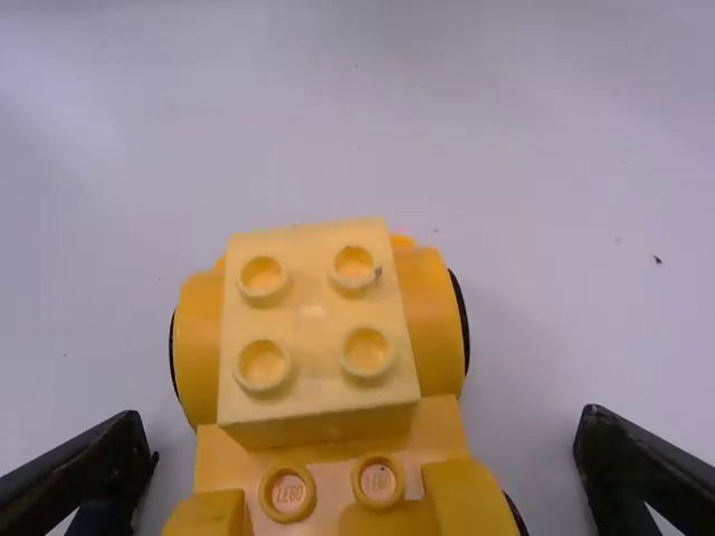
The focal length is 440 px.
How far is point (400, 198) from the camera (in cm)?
14.1
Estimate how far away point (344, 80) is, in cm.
17.7
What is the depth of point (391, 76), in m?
0.18
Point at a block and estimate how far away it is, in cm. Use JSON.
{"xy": [316, 367], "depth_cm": 7.0}
